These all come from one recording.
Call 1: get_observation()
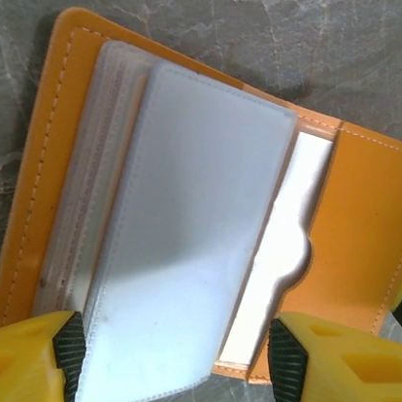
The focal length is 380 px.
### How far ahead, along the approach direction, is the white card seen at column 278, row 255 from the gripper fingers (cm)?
Still 4.1 cm.

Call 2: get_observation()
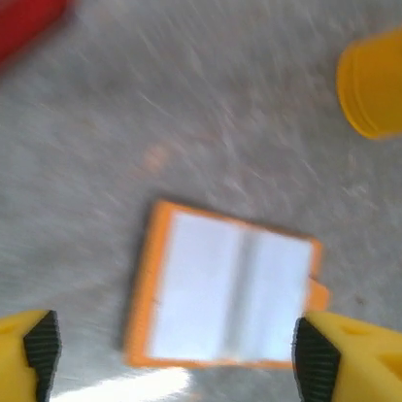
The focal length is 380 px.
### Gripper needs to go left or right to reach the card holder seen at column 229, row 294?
My answer: right.

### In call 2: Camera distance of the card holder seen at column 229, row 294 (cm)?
The camera is 27.0 cm from the card holder seen at column 229, row 294.

